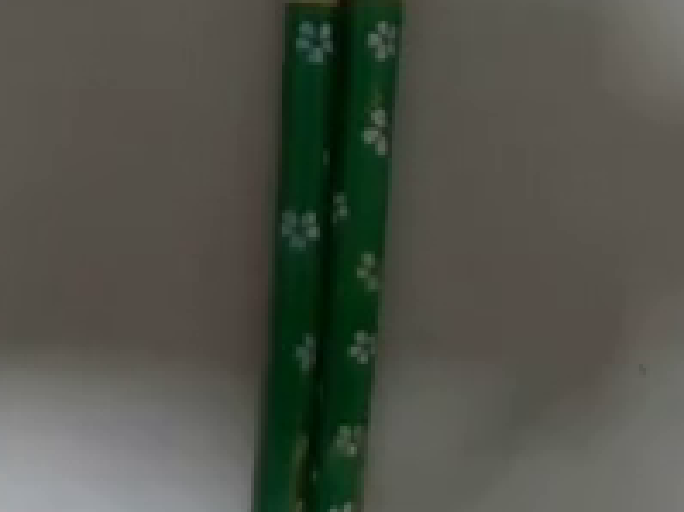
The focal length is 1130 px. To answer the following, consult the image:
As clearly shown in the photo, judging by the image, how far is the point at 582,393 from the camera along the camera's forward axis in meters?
0.16

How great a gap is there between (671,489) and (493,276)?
4.1cm

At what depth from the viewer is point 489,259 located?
0.16m

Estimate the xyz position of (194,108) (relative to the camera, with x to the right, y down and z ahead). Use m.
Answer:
(-0.020, -0.019, 0.150)

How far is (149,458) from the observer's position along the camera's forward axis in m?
0.15

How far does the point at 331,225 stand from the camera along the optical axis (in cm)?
14.9

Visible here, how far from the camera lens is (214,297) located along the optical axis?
153 millimetres

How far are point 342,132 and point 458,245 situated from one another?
0.92 inches

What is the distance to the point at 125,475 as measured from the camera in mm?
155

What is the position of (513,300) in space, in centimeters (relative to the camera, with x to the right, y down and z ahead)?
(2.3, 0.6, 15.7)

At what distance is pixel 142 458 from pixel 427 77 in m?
0.07

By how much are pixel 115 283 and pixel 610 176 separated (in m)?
0.07

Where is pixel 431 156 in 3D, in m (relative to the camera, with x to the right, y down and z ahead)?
(0.012, -0.013, 0.154)

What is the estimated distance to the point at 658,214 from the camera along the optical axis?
0.515 ft

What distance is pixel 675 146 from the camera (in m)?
0.16

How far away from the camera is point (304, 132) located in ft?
0.48

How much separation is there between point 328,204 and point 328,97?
14mm
